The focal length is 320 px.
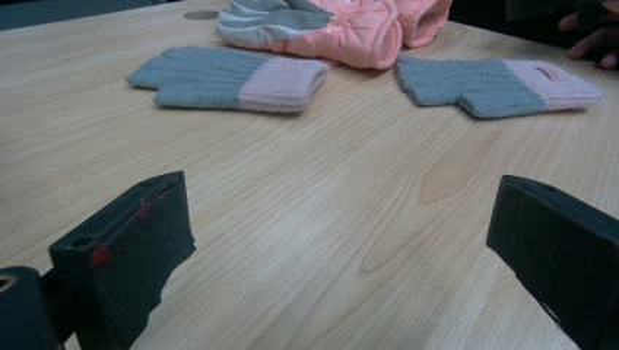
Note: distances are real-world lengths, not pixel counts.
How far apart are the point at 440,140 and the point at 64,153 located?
24.6cm

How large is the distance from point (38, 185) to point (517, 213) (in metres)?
0.223

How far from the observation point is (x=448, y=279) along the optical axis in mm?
140

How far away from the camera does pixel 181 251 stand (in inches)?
3.38

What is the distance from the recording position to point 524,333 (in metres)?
0.124

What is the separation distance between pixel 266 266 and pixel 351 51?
220mm

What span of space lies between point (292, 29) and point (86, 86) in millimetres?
188

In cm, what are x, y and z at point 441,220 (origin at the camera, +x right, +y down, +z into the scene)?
(6.9, 2.4, 16.6)

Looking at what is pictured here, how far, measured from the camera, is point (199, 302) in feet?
0.419

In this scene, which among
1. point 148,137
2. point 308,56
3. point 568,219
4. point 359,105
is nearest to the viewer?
point 568,219

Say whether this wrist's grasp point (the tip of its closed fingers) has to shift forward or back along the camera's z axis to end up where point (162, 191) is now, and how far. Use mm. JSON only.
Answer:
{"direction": "back", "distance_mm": 36}

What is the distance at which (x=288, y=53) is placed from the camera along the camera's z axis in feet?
1.098

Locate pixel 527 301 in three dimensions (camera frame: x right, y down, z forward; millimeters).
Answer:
(93, 54, 134)

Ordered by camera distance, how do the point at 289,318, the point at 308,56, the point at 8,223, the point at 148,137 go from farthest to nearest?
the point at 308,56, the point at 148,137, the point at 8,223, the point at 289,318

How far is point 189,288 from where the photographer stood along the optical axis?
0.435 feet

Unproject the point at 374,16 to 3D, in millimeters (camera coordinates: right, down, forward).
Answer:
(59, -145, 287)

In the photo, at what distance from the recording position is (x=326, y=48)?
0.984 feet

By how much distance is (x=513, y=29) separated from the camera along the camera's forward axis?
1.524 ft

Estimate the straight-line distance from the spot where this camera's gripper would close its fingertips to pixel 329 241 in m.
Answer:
0.047

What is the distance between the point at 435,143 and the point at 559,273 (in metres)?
0.161

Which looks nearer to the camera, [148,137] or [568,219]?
[568,219]

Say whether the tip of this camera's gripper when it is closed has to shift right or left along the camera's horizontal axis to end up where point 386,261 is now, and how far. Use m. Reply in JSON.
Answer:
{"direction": "right", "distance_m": 0.026}

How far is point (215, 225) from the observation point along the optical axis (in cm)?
15.8

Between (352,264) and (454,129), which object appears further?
(454,129)

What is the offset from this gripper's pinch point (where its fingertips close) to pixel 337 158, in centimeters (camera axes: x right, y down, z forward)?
(0.9, -1.8, 9.0)

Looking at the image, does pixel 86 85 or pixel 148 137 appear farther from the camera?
pixel 86 85

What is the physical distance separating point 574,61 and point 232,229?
0.422m
